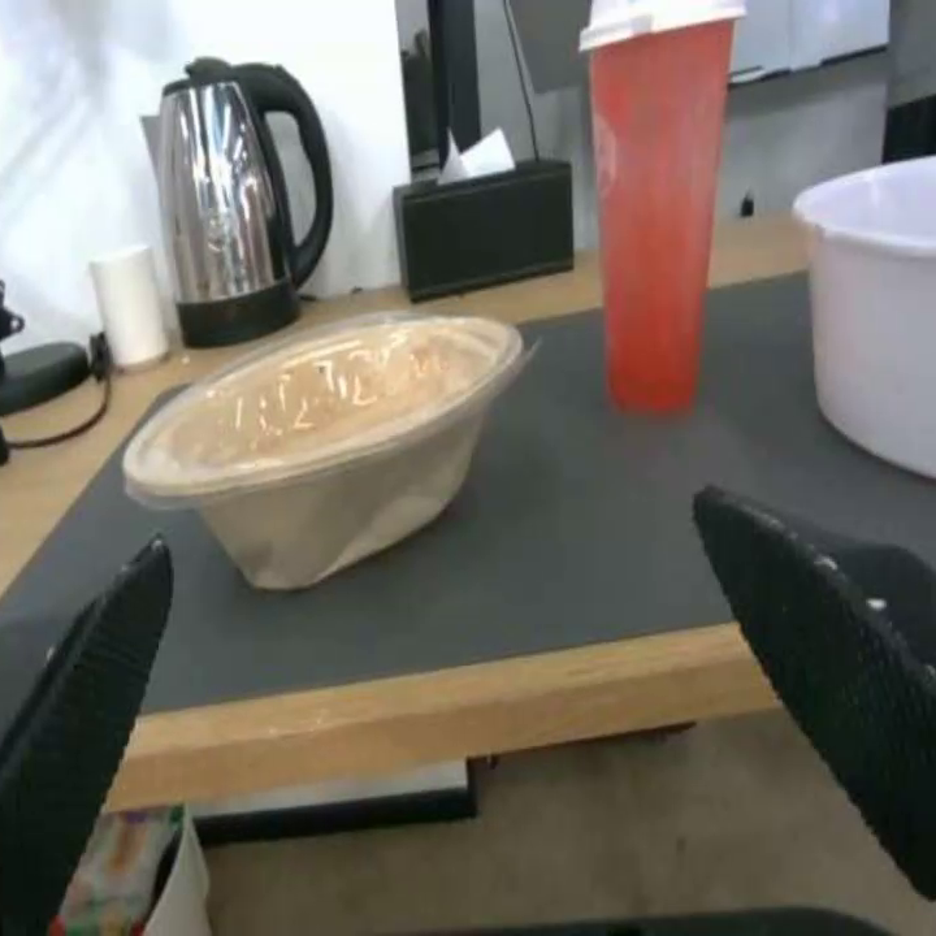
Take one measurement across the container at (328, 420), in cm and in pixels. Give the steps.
Physical span ≈ 12.7 cm
Edges: (288, 340), (390, 544)
Apparent span = √((390 − 288)² + (544 − 340)²) = 228 px
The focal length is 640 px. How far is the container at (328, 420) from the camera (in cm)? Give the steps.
Depth = focal length × physical span / apparent span = 640 × 12.7 / 228 = 35.6 cm
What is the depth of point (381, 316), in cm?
40.2
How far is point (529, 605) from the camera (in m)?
0.28
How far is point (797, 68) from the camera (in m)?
2.29
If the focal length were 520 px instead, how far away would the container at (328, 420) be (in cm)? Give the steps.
Depth = focal length × physical span / apparent span = 520 × 12.7 / 228 = 29.0 cm
